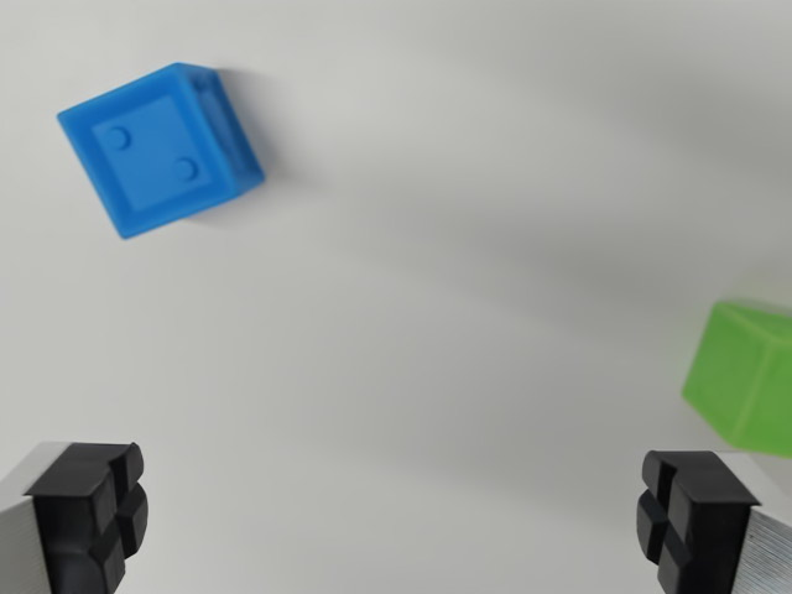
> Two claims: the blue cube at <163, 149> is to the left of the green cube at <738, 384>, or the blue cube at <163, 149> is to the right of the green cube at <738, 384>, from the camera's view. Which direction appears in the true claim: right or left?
left
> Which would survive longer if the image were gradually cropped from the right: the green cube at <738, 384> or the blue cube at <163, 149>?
the blue cube
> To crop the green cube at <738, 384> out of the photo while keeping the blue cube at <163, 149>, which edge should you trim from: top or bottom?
bottom
